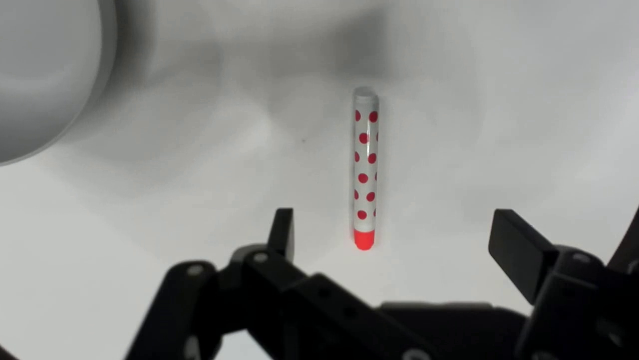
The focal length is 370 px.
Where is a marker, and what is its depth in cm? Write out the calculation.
Position in the image: (365, 167)
Opposite edges: (365, 250), (366, 88)
Size in the image = sqrt((366 - 365)^2 + (250 - 88)^2) = 162 px
True size ≈ 13.4 cm
Depth = focal length * true size / size in the image = 370 * 13.4 / 162 = 30.6 cm
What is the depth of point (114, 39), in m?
0.213
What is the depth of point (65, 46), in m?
0.244
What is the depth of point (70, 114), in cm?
23.3
